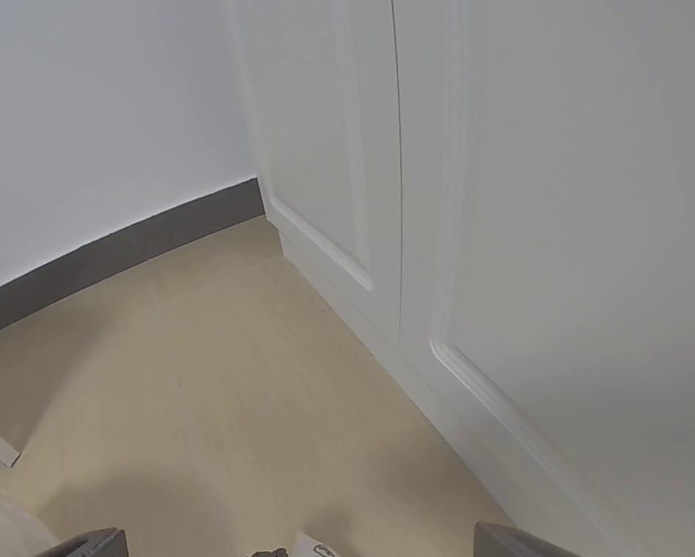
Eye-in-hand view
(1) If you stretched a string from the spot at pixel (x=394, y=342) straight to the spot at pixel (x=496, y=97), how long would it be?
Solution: They're about 0.274 meters apart.
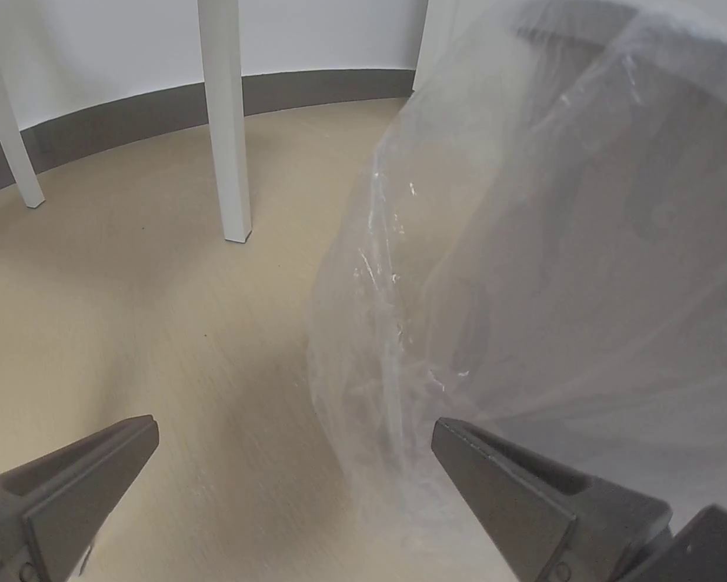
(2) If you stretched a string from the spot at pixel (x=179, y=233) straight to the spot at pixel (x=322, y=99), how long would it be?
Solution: They're about 0.609 meters apart.
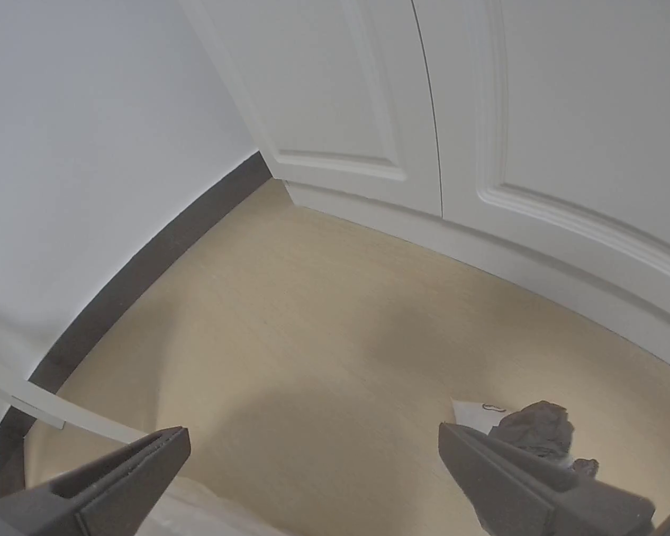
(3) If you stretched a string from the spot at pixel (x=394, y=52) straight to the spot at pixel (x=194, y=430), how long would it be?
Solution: They're about 0.547 meters apart.
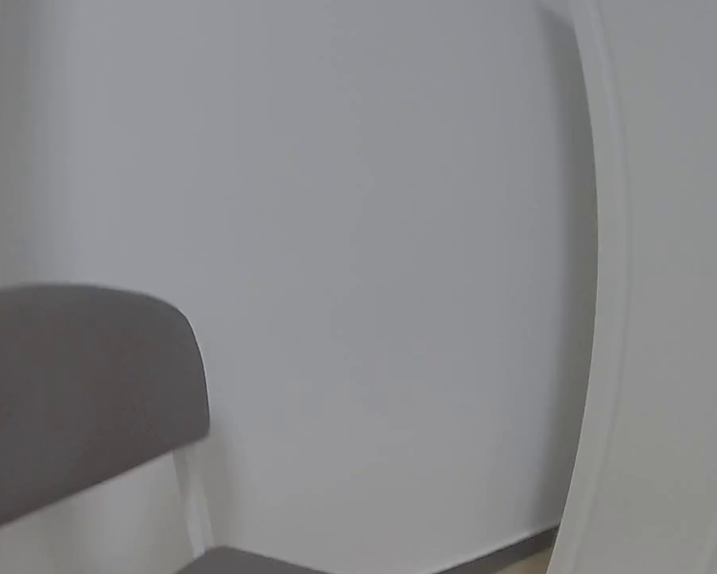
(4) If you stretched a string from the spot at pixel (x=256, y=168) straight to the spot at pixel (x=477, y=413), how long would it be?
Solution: They're about 0.705 meters apart.
